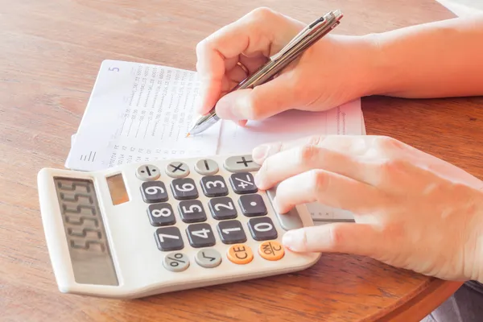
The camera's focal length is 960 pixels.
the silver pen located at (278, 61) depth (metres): 0.59
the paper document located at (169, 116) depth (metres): 0.61
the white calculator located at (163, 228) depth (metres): 0.51
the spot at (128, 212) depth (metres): 0.52
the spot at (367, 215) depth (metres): 0.51
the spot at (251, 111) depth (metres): 0.59
